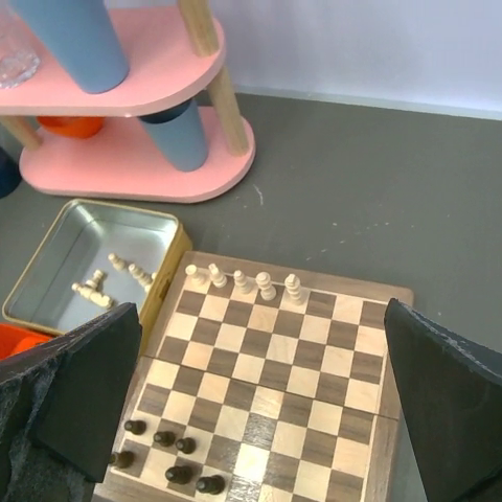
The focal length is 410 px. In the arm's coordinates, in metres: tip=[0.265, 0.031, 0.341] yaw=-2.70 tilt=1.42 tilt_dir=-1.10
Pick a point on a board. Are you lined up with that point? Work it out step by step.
Board: at (279, 386)
Spot straight below the gripper: (311, 432)
Gap right in the picture ~ -0.032 m
Gap up in the picture ~ 0.046 m
Picture right, in the arm's axes = (cos(yaw), sin(yaw)) = (cos(-2.70), sin(-2.70)) = (-0.904, -0.427)
Picture up, in the arm's axes = (-sin(yaw), cos(yaw)) = (0.427, -0.904)
Move = gap right * picture right + gap up * picture up = -0.032 * (-0.904, -0.427) + 0.046 * (0.427, -0.904) = (0.049, -0.028) m
Target = tip + move = (0.265, 0.031) + (0.049, -0.028) = (0.314, 0.003) m
Distance to move = sqrt(0.049**2 + (-0.028)**2) = 0.056 m
Lined up (within 0.02 m)? 0.056 >= 0.02, so no
